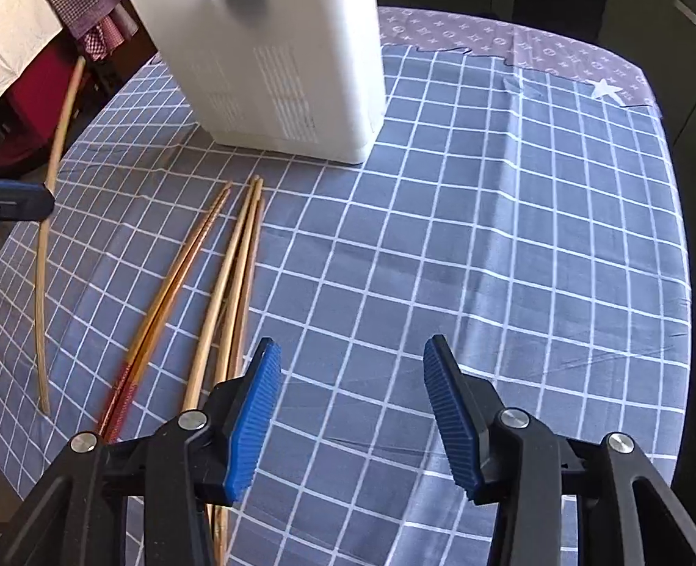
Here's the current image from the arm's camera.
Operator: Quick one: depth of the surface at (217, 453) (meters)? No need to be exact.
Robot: 0.07
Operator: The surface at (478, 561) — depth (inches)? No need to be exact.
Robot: 5
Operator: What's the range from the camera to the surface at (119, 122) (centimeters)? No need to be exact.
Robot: 33
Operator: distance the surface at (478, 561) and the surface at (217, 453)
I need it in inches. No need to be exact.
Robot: 6
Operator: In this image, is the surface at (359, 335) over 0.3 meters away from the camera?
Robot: Nope.
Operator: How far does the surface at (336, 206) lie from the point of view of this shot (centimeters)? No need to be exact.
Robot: 23
